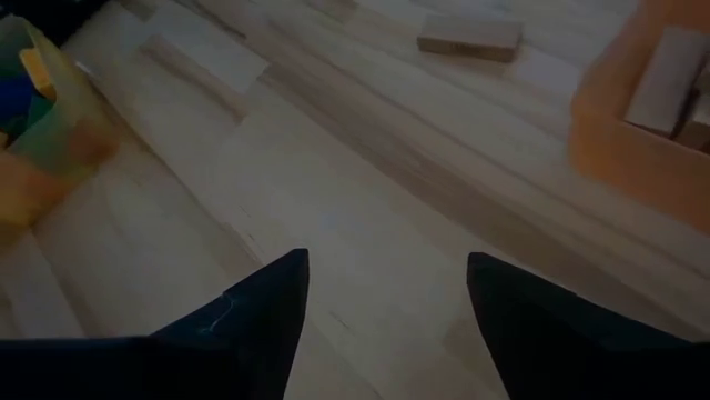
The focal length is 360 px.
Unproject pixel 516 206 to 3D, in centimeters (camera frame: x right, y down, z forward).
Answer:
(10.1, 0.3, 22.9)

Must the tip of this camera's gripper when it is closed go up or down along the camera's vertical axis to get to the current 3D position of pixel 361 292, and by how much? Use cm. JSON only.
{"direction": "down", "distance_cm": 4.1}

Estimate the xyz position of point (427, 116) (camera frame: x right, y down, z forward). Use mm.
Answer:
(52, -65, 272)

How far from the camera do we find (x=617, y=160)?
0.192 meters

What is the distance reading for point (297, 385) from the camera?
0.743ft

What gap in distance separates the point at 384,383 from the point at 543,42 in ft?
0.864

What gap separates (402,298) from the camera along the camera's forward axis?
0.229 metres

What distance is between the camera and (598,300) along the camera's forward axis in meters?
0.198

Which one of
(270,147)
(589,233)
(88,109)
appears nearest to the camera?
(589,233)

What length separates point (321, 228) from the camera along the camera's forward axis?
0.263 metres

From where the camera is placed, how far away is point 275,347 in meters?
0.078

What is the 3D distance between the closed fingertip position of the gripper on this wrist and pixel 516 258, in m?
0.139

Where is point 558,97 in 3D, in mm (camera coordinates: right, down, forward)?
(139, -73, 249)

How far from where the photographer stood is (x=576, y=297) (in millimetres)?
75

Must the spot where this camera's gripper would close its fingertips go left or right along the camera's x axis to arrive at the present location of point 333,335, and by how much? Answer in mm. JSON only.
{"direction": "left", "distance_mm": 27}

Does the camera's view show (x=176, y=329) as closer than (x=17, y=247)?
Yes

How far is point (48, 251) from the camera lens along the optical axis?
33.3 cm

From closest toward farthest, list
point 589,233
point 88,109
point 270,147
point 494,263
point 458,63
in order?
1. point 494,263
2. point 589,233
3. point 458,63
4. point 270,147
5. point 88,109

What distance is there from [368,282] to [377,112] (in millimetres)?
133

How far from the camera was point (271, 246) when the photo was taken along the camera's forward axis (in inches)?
10.58

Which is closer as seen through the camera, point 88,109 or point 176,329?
point 176,329

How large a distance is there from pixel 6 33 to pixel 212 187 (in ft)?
1.011

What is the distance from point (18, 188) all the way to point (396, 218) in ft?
1.166

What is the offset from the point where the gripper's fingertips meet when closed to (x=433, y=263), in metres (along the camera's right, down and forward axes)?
(0.037, 0.021, 0.122)

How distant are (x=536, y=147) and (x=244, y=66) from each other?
273 millimetres

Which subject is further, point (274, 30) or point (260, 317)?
point (274, 30)

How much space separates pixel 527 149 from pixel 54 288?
1.322 ft
